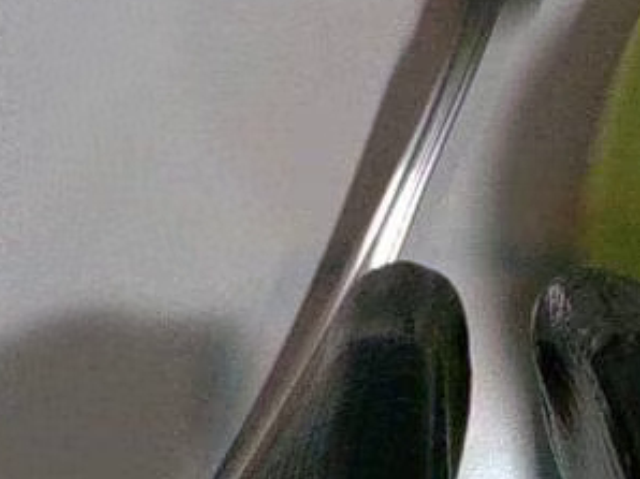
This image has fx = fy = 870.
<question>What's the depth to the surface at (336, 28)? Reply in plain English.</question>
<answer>Roughly 14.6 centimeters.</answer>
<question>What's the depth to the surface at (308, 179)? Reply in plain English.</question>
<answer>Roughly 14.0 centimeters.</answer>
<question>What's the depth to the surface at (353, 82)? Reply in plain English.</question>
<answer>Roughly 14.4 centimeters.</answer>
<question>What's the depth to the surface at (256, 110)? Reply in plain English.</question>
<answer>Roughly 14.1 centimeters.</answer>
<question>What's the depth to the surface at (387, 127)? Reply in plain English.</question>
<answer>Roughly 14.3 centimeters.</answer>
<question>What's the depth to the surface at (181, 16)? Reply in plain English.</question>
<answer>Roughly 14.2 centimeters.</answer>
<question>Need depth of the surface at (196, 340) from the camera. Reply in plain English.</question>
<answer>Estimated at 13.2 centimeters.</answer>
